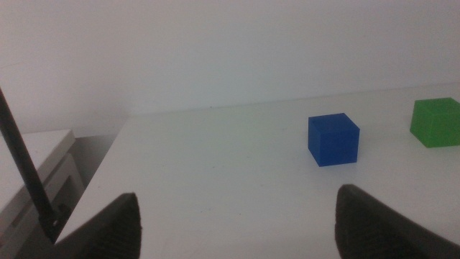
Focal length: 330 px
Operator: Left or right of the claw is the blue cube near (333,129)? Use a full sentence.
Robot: In this image, the blue cube near (333,129) sits on the gripper's right.
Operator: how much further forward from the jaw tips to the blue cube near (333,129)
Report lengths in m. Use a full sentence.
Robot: Measured along the approach axis, the fingertips are short of the blue cube near (333,129) by 0.294 metres.
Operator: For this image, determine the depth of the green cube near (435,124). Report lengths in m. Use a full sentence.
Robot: Measured from the camera, the green cube near (435,124) is 0.442 metres away.
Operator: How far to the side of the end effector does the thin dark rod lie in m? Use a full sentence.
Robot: The off-center distance of the thin dark rod from the gripper centerline is 0.280 metres to the left.
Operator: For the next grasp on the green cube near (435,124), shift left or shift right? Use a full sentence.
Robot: To grasp the green cube near (435,124), the jaws have to slide right.
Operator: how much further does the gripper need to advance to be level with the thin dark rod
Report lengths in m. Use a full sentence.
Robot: Depth-wise, along the approach, the thin dark rod lies in front of the fingers by 0.285 metres.
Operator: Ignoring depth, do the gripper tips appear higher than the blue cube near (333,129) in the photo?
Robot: No.
